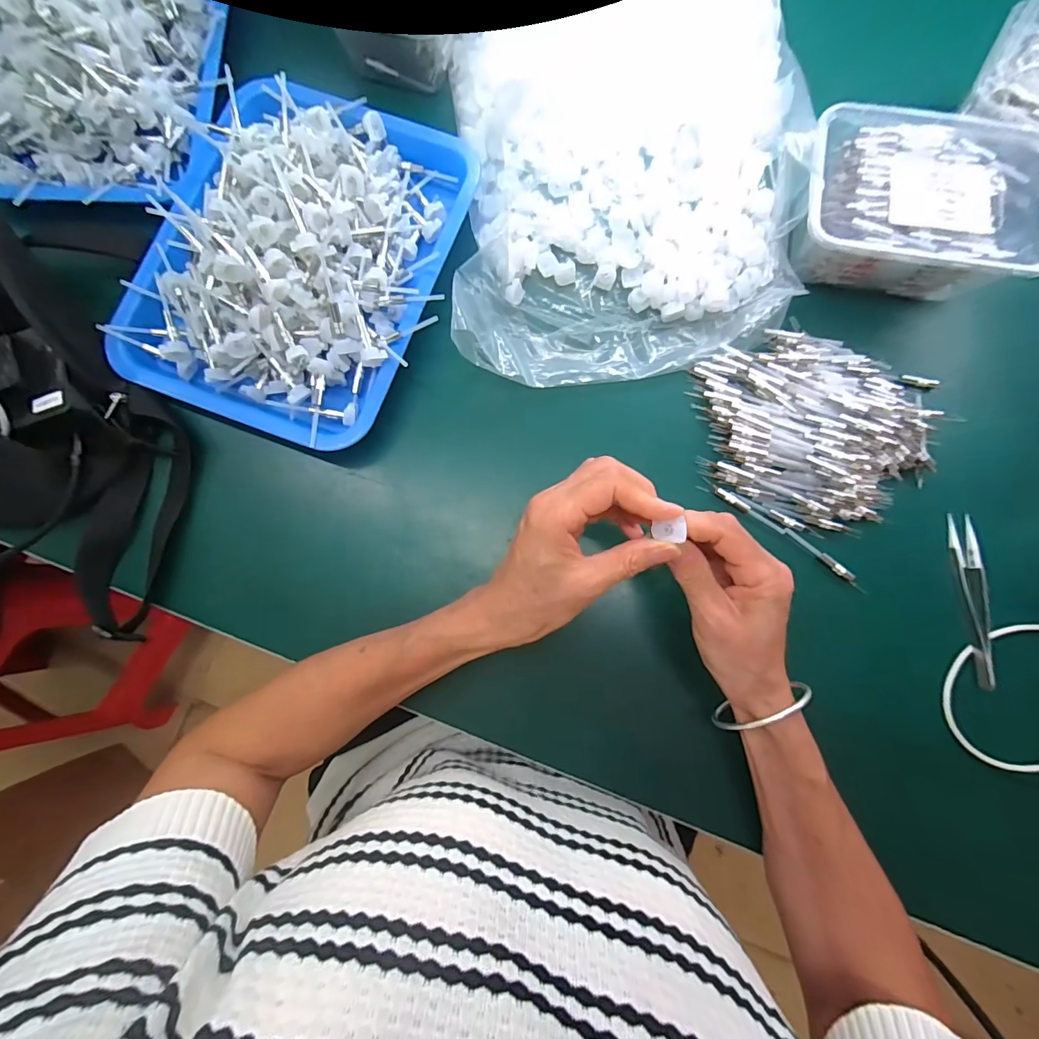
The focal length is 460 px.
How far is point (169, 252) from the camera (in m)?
0.325
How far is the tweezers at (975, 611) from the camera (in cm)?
33.8
